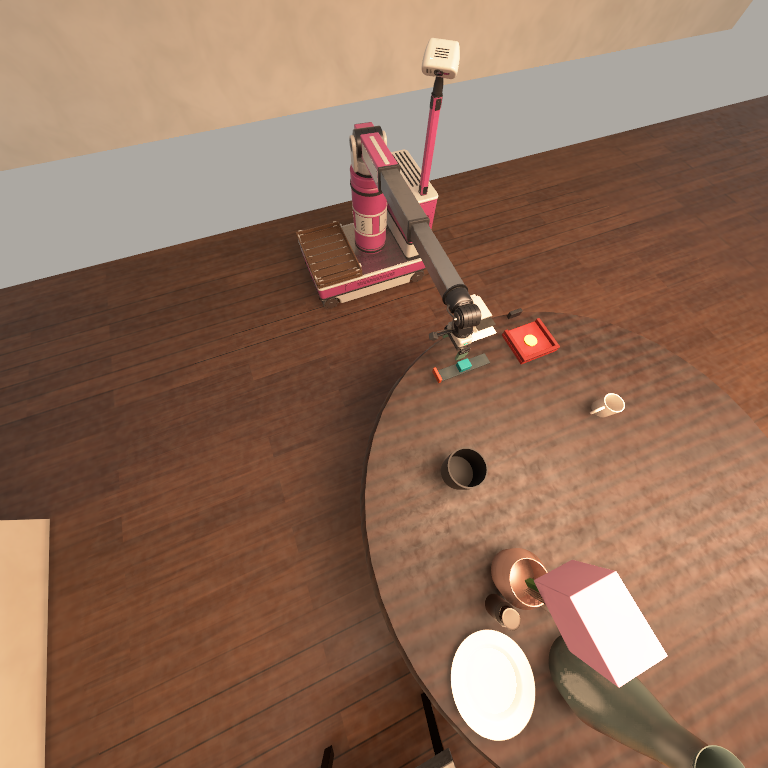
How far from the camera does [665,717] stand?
607 mm

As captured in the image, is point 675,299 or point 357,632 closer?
point 357,632

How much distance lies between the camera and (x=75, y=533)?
1643 millimetres

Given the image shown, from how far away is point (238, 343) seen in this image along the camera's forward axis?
2.134m

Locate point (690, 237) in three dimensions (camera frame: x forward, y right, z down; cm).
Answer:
(265.6, 276.3, -132.1)

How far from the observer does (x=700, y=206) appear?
9.261 feet

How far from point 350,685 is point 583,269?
3.217 meters

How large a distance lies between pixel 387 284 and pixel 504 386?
4.516 ft

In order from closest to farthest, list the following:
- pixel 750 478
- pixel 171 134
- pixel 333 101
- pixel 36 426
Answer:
pixel 750 478 < pixel 36 426 < pixel 171 134 < pixel 333 101

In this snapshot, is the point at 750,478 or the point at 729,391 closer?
the point at 750,478

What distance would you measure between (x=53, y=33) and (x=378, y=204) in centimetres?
304.0

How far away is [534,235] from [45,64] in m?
4.286

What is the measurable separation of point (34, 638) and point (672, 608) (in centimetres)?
268.2

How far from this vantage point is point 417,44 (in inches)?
124.69

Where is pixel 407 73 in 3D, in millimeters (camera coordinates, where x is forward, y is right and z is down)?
(3352, 267, -3532)

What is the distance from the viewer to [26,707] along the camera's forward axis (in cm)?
130.2

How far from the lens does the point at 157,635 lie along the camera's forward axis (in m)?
1.476

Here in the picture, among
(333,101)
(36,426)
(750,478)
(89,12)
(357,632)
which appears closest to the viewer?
(750,478)

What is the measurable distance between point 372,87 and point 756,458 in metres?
4.539

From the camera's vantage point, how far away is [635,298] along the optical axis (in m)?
2.372

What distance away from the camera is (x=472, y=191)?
2.837 m

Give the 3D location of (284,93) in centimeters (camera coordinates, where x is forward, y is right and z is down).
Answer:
(309.8, -104.6, -305.5)
